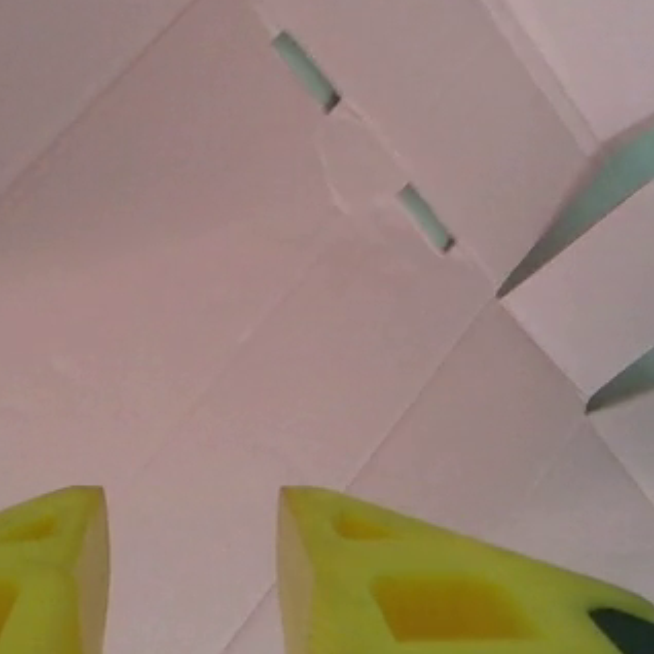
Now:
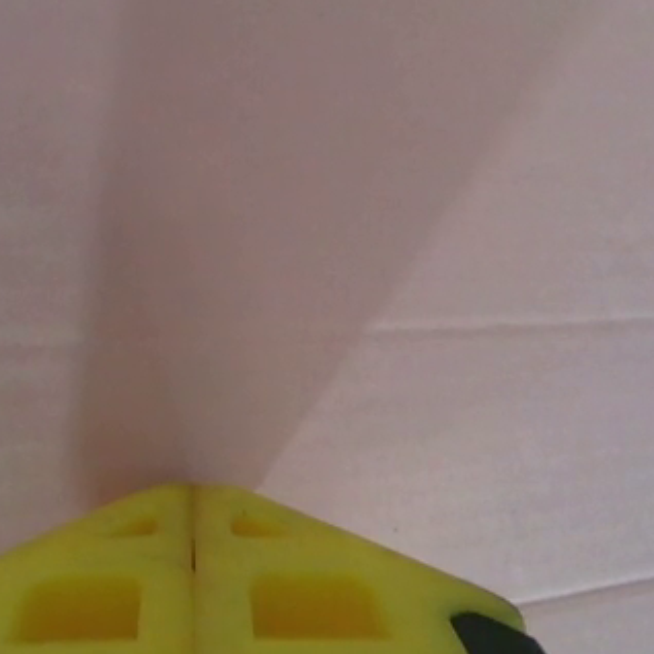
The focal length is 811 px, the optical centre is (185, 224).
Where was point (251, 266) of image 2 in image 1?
[182, 349]
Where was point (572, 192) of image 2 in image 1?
[377, 291]
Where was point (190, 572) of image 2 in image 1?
on the gripper
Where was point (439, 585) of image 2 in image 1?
on the gripper
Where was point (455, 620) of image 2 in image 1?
on the gripper
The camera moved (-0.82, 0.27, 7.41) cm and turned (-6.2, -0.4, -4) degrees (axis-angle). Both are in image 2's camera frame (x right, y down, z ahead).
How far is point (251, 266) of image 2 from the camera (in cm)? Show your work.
In image 1: (182, 349)
Lens distortion: small
Corrected for the turn = (182, 349) rotated by (6.2, 0.4, 4) degrees = (182, 260)
Shift in x = 182 - 251 = -69 px
Pixels from centre = 182 - 185 = -3 px
Depth = (focal length × move right - pixels from centre × move ahead) / shift = (811 × (-0.82) - (-3) × 7.41) / (-69) = (-665.02 - (-22.23)) / (-69) = -642.79 / (-69) = 9.3 cm
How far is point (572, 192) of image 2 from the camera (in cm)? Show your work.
In image 1: (377, 291)
Lens distortion: small
Corrected for the turn = (377, 291) rotated by (6.2, 0.4, 4) degrees = (380, 217)
Shift in x = 380 - 572 = -192 px
Pixels from centre = 380 - 185 = 195 px
Depth = (focal length × move right - pixels from centre × move ahead) / shift = (811 × (-0.82) - 195 × 7.41) / (-192) = (-665.02 - 1444.95) / (-192) = -2109.97 / (-192) = 11.0 cm
